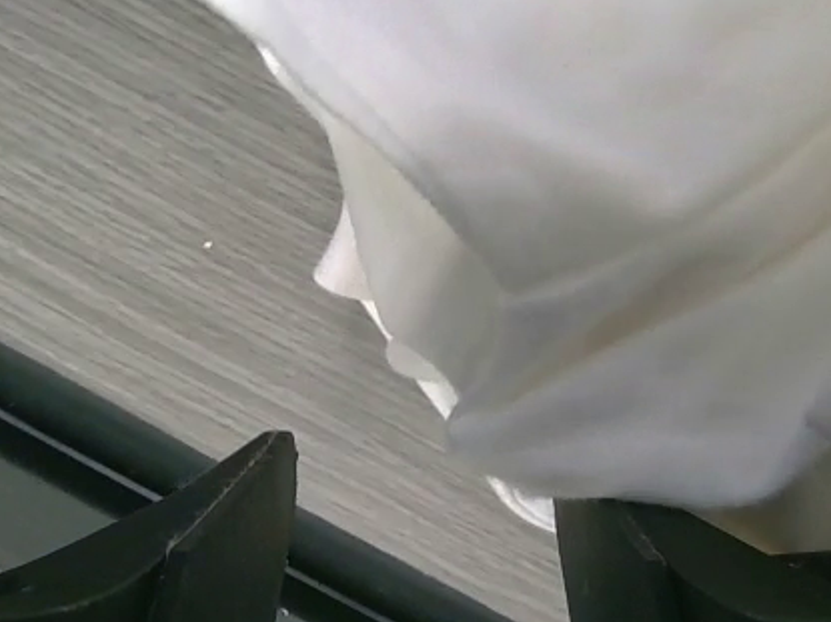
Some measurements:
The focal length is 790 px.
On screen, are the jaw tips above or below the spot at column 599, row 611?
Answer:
In the frame, the jaw tips are above the spot at column 599, row 611.
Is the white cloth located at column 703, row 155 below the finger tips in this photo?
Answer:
No.
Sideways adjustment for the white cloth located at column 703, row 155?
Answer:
Estimate: 0.03 m to the right.
